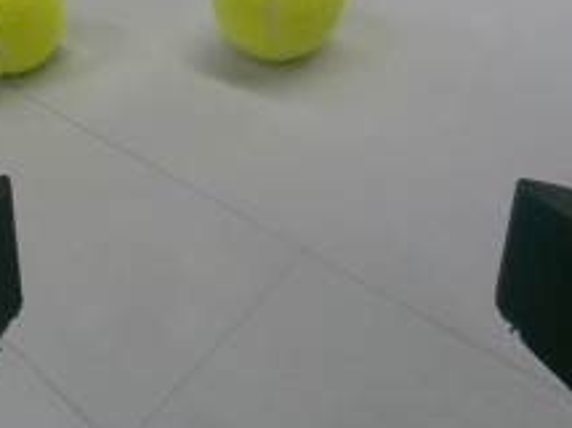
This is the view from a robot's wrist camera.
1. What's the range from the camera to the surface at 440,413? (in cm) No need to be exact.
18 cm.
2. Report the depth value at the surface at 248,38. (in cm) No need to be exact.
28 cm.
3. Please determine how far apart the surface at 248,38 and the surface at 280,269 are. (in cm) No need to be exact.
13 cm.
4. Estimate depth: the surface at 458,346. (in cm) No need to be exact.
19 cm.
